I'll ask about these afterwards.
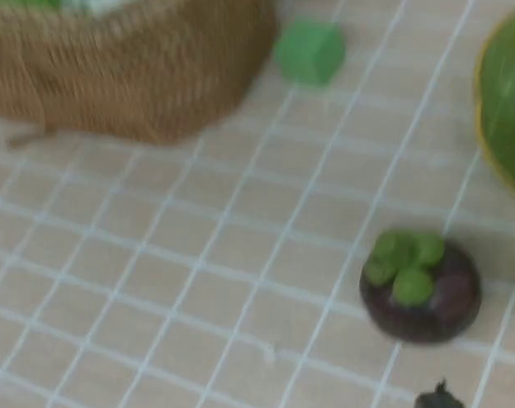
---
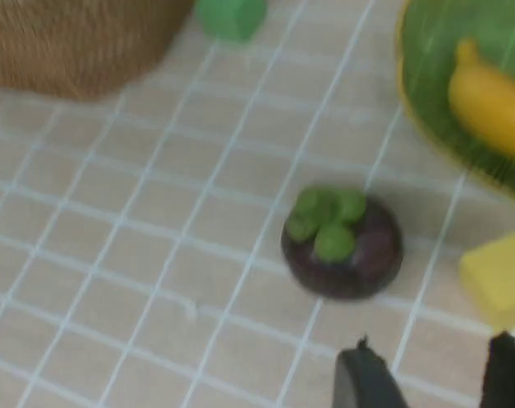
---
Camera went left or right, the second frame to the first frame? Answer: left
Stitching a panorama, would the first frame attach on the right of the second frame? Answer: no
